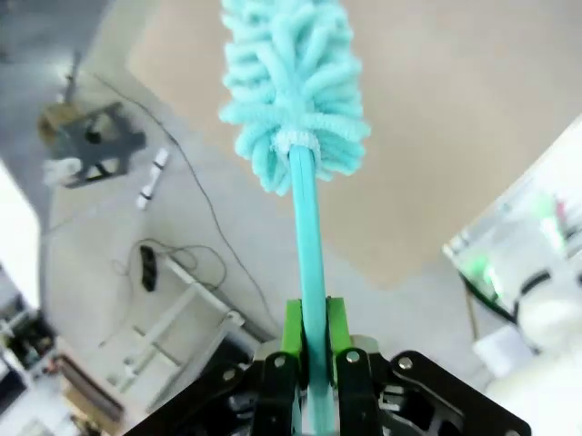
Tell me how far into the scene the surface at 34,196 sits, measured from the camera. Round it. 2.2 meters
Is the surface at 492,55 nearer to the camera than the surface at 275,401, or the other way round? The surface at 275,401
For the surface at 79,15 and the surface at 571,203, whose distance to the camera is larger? The surface at 79,15
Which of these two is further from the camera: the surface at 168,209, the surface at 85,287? The surface at 85,287
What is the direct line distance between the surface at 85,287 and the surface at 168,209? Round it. 1.5 meters
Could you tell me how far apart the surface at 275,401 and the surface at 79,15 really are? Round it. 2.3 meters
